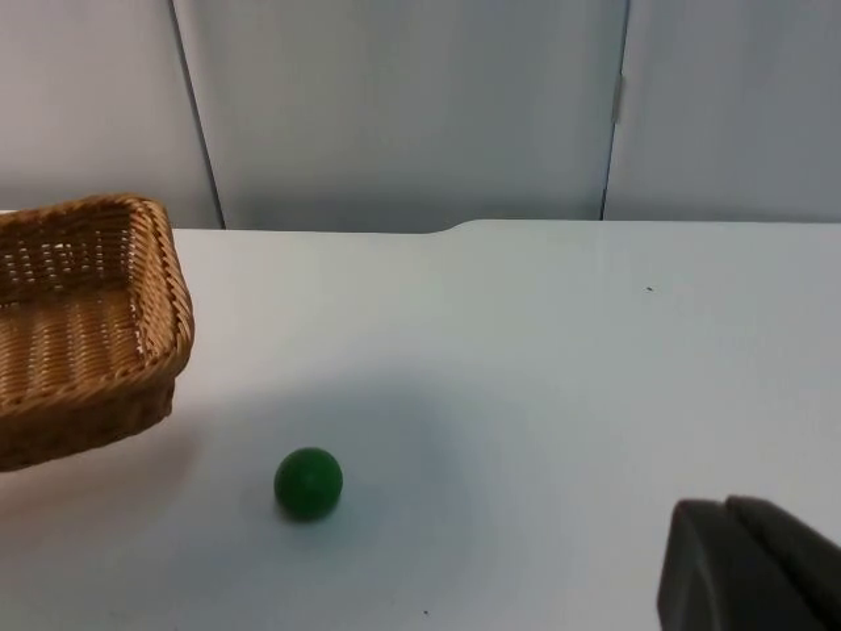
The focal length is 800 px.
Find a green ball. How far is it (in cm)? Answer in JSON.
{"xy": [308, 479], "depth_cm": 50.1}
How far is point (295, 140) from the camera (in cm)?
80.8
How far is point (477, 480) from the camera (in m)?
0.54
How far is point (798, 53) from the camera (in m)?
0.70
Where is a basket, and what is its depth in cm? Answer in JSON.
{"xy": [95, 299], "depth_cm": 58.7}
